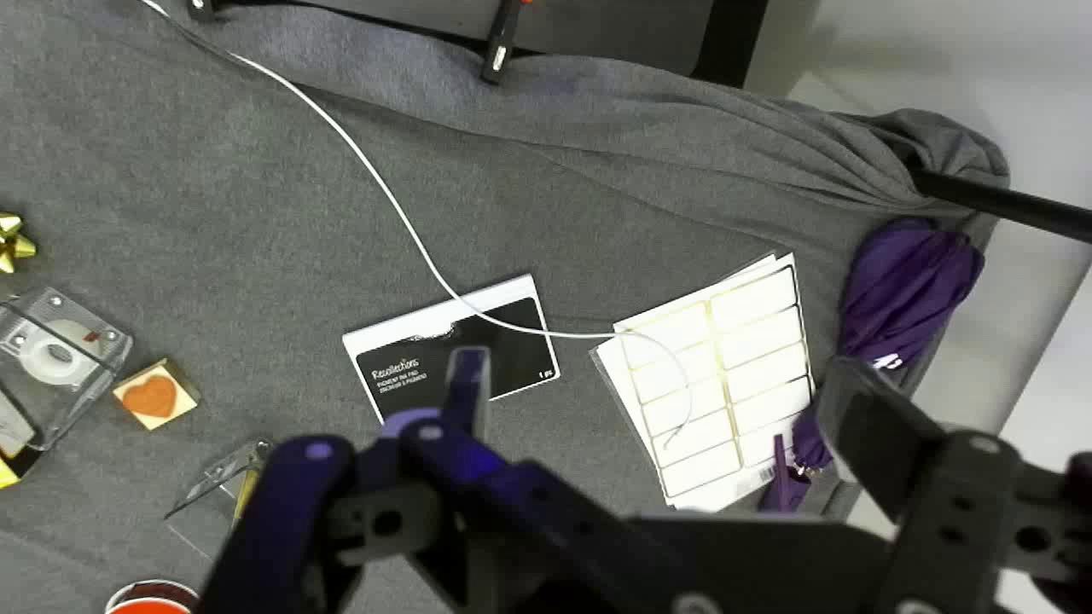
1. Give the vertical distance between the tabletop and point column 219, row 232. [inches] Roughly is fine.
about 0 in
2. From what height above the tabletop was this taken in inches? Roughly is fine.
about 23 in
